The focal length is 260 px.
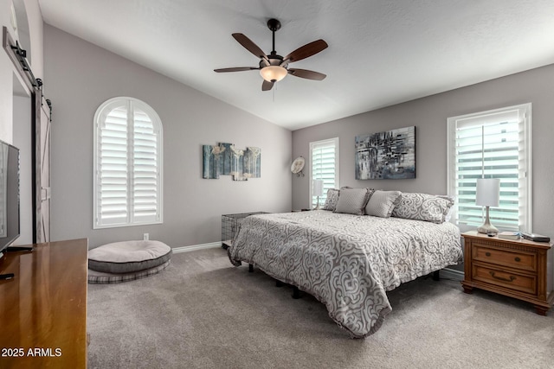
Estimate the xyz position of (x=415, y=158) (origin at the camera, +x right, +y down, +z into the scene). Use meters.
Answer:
(1.99, -0.37, 3.78)

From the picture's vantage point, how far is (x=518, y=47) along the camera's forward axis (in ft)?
8.21

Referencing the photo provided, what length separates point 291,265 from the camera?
2.54 metres

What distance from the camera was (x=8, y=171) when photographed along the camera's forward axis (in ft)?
4.67

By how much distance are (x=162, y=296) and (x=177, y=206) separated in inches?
78.1

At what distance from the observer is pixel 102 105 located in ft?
12.8

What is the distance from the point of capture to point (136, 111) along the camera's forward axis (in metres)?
4.14

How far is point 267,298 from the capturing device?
2697 millimetres

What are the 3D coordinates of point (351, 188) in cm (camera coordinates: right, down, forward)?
(120, 7, 424)

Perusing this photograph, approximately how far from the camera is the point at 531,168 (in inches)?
110

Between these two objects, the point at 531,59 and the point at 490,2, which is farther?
the point at 531,59

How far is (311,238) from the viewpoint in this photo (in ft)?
8.01

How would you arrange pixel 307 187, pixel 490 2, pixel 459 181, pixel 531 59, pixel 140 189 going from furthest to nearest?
pixel 307 187, pixel 140 189, pixel 459 181, pixel 531 59, pixel 490 2

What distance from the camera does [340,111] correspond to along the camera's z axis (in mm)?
4621

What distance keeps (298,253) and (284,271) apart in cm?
28

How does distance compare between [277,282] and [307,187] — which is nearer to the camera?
[277,282]

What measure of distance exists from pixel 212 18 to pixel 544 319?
13.9 feet

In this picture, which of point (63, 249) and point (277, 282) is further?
point (277, 282)

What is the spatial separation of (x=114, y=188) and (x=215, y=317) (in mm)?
2737

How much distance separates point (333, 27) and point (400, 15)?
0.60 meters

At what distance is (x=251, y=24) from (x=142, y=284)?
10.3 ft

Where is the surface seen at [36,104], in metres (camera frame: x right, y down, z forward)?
(-2.30, -0.77, 2.53)

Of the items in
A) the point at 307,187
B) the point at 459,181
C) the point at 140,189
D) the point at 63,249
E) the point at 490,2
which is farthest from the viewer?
the point at 307,187
